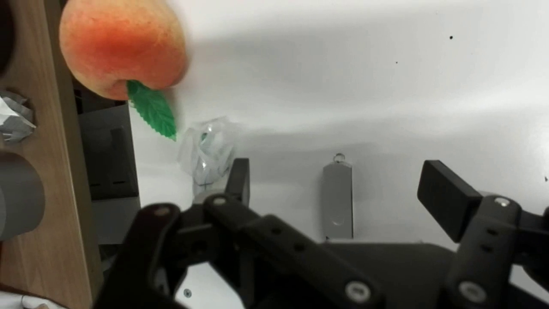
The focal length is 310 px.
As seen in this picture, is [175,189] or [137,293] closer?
[137,293]

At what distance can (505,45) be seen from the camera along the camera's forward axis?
6.60 inches

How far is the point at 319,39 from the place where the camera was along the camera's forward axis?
0.655 feet

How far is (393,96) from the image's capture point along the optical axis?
0.621ft

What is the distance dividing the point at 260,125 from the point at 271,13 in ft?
0.24

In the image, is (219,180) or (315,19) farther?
(219,180)

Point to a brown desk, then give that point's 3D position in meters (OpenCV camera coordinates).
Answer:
[55,171], at (-0.287, 0.020, 0.411)

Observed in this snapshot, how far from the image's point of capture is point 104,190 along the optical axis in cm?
92.3

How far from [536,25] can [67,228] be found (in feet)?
1.67

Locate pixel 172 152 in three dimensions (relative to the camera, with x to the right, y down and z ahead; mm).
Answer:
(-82, -3, 248)

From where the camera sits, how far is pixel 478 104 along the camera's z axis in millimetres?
175

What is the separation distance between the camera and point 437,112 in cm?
18.3

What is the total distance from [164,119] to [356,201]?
144 millimetres

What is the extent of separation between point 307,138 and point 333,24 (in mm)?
73

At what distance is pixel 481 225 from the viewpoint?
0.308 ft

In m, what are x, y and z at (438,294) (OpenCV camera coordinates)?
(0.039, 0.033, 0.075)

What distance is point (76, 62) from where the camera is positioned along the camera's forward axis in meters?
0.18

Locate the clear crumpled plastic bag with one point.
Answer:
(210, 148)

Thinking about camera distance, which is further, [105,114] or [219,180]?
[105,114]
